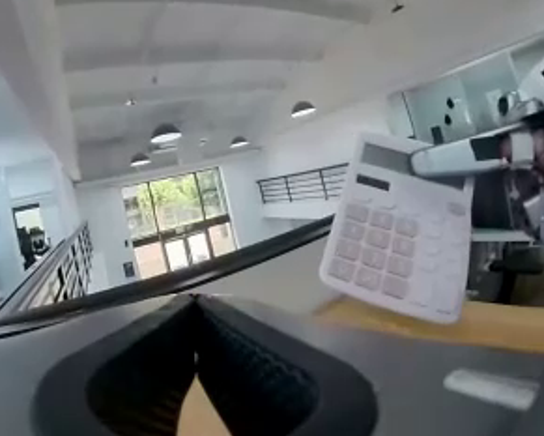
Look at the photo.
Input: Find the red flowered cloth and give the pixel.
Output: not in the image
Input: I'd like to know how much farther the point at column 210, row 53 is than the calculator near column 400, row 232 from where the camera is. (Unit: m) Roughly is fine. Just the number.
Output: 4.5
